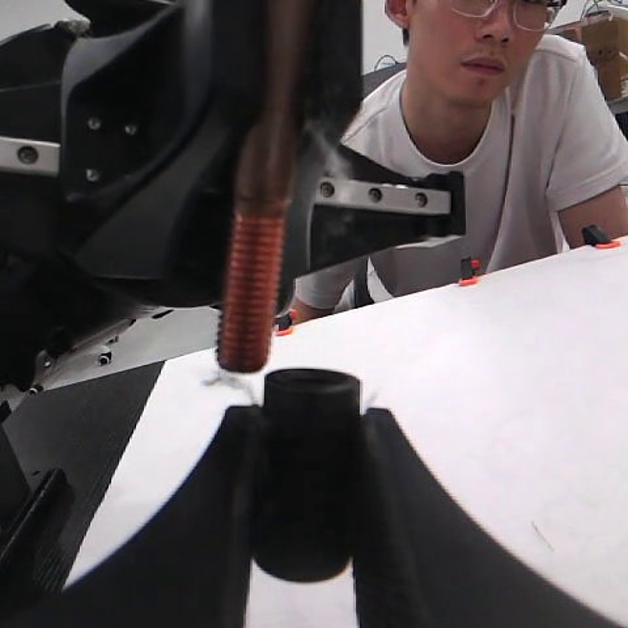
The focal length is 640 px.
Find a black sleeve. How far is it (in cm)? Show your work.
Pixel: (304, 478)
Edge pixels: (306, 583), (315, 370)
Size in pixels = √((315 − 306)² + (583 − 370)²) = 213 px
Real size ≈ 3.4 cm
Depth = focal length × real size / size in pixels = 640 × 3.4 / 213 = 10.2 cm
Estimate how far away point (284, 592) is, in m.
0.303
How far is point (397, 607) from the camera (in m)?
0.068
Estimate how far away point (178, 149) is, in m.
0.118
